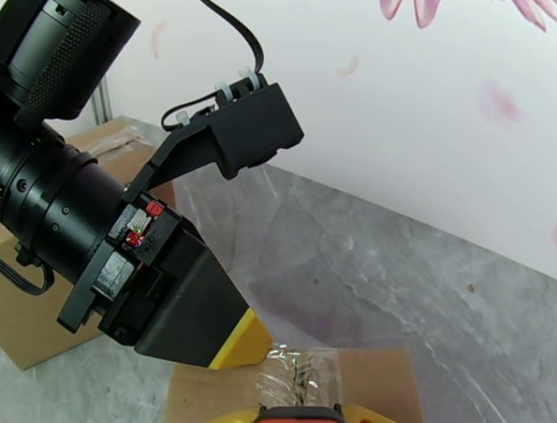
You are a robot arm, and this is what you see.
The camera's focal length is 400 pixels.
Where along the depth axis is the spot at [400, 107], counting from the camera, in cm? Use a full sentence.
The estimated depth of the spot at [400, 107] from the camera is 47.0 centimeters.
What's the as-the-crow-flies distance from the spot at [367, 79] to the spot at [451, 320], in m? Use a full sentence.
In the real scene, the spot at [367, 79] and the spot at [451, 320] are separated by 0.311 meters, point to point.
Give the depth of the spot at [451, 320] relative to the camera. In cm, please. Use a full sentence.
The spot at [451, 320] is at a depth of 40.6 centimeters.
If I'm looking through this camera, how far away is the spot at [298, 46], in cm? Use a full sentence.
The camera sees the spot at [298, 46] at a depth of 50.0 centimeters.
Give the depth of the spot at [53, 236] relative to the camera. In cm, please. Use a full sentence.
From the viewpoint of this photo, the spot at [53, 236] is 15.5 centimeters away.
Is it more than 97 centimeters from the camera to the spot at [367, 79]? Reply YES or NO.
NO
